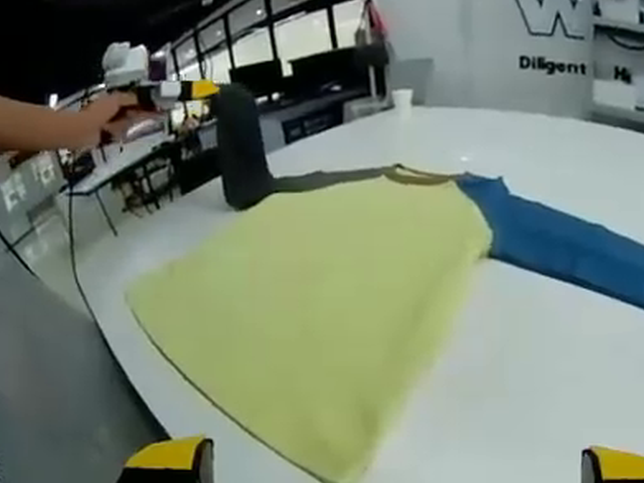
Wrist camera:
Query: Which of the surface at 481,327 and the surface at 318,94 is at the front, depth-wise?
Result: the surface at 481,327
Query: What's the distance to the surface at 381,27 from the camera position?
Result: ~7.9 feet
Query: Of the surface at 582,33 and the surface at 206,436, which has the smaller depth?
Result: the surface at 206,436
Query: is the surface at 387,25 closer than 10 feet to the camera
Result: yes
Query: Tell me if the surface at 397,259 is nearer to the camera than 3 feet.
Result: yes
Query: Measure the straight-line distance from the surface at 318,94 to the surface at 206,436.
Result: ~9.1 feet
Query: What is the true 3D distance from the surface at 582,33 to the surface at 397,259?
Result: ~8.7 feet
